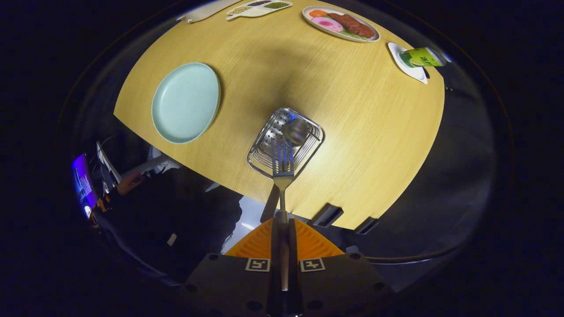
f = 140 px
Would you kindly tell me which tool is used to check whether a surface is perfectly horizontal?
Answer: A spirit level
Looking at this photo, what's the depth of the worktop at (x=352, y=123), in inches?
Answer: 10.3
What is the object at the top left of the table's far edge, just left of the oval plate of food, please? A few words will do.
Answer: A white dish with sections of food
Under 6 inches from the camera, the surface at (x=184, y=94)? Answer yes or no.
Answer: no
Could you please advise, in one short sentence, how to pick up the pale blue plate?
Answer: Grip it gently by the rim and keep it level as you lift.
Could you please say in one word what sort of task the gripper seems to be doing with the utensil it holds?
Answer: Placing
